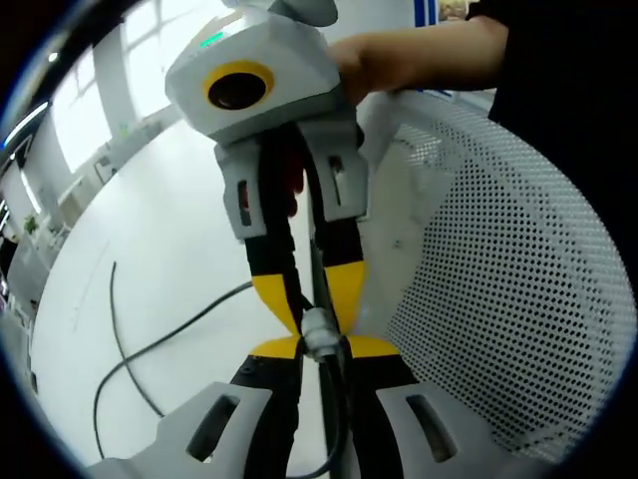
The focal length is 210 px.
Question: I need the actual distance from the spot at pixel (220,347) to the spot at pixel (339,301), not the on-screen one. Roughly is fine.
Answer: Roughly 20 centimeters.

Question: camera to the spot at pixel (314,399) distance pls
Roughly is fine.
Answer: Roughly 18 centimeters.

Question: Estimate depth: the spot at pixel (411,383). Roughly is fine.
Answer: Roughly 6 centimeters.

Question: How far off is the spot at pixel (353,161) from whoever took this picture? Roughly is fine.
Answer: Roughly 10 centimeters.

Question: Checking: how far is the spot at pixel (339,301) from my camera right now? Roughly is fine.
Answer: Roughly 11 centimeters.

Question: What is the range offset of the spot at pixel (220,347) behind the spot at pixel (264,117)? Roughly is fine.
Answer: Roughly 13 centimeters.

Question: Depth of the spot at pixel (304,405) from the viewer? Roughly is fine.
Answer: Roughly 17 centimeters.

